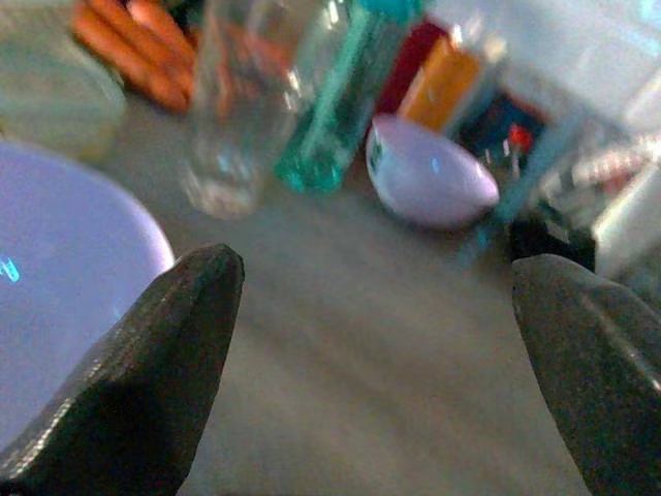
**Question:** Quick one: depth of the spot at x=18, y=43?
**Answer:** 25.4 centimetres

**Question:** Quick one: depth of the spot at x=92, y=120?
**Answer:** 24.0 centimetres

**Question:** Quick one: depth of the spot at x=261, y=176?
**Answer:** 27.7 centimetres

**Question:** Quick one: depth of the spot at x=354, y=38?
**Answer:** 28.5 centimetres

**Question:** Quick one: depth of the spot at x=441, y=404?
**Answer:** 23.5 centimetres

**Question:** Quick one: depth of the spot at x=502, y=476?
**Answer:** 21.4 centimetres

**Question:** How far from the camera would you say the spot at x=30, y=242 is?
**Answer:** 16.6 centimetres

